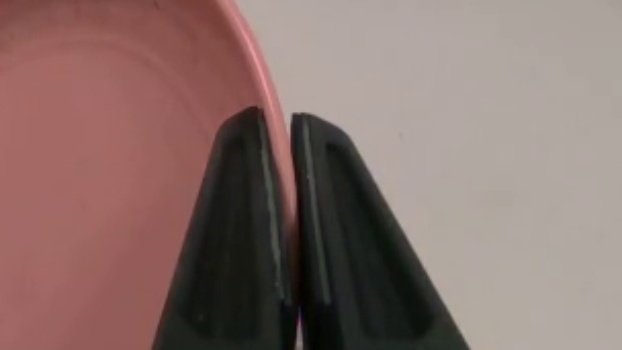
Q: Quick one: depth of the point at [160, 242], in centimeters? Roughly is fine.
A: roughly 15 cm
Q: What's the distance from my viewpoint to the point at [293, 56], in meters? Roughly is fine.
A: roughly 0.56 m
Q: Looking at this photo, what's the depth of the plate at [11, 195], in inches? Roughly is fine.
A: roughly 7 in
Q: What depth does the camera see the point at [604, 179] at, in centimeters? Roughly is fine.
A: roughly 50 cm
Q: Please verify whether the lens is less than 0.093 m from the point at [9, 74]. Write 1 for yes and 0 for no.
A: 0
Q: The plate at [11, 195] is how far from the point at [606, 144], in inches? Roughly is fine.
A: roughly 19 in
